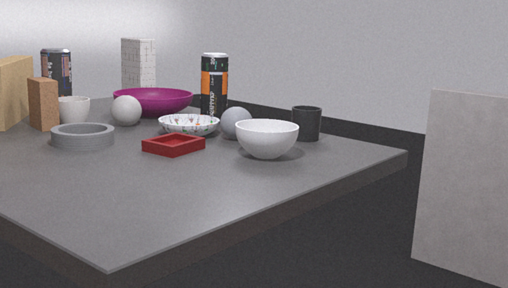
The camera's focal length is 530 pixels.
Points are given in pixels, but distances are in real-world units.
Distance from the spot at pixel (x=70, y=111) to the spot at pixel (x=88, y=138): 16.4 centimeters
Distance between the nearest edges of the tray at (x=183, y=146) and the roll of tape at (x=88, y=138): 5.8 centimeters
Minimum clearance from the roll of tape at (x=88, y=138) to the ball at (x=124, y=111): 7.0 centimeters
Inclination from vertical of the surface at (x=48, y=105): 0°
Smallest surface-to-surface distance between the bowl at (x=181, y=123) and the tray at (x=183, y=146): 0.8 centimeters
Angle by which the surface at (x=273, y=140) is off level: 80°
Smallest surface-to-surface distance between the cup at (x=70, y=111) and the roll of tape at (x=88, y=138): 6.6 centimeters
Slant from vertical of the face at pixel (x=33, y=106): 0°
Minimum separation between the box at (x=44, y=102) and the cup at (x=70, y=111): 0.6 centimeters
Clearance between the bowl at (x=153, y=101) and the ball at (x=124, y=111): 1.4 centimeters
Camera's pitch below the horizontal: 14°
